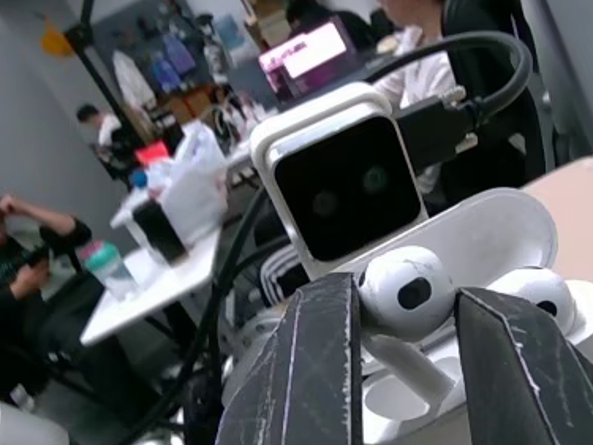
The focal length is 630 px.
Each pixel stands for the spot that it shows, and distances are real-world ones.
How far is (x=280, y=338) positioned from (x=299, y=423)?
0.62 inches

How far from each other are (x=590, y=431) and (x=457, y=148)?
149 millimetres

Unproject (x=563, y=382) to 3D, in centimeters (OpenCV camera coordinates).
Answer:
(2.9, 1.8, 6.5)

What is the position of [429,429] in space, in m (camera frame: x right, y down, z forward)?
(0.027, 0.043, 0.125)

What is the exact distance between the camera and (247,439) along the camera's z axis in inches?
2.48

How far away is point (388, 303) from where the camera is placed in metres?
0.096

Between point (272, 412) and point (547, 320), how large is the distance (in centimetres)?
3.7

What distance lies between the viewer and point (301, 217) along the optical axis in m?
0.194

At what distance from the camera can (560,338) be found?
7.3cm

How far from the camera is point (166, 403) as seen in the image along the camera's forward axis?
327 millimetres

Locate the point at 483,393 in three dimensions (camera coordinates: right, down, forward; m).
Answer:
(0.025, 0.023, 0.081)

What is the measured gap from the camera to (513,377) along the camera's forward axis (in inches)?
2.69

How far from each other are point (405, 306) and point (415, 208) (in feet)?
0.348

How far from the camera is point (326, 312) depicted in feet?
0.263

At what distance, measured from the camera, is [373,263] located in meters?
0.103

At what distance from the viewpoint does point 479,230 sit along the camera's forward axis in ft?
0.638

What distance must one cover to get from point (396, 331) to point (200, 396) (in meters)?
0.229
